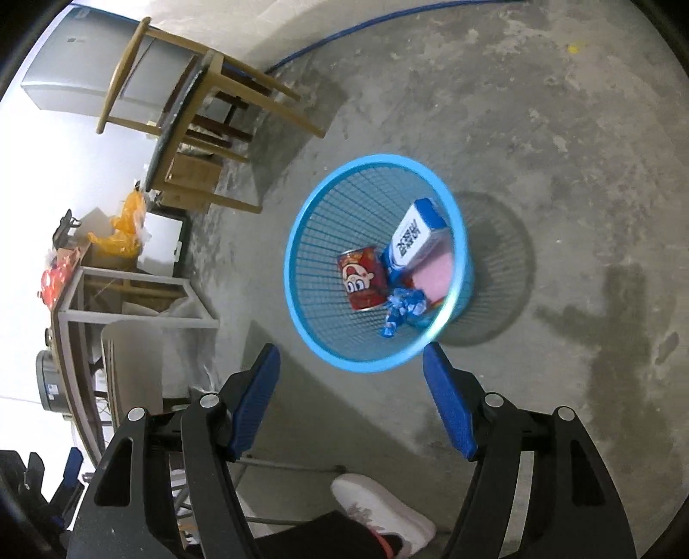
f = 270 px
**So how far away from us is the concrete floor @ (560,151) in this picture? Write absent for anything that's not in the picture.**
29.5 centimeters

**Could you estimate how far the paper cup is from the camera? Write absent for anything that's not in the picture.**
absent

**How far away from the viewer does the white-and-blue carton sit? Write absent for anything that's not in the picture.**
31.8 centimeters

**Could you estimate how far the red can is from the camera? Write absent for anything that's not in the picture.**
39.2 centimeters

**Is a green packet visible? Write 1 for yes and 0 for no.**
0

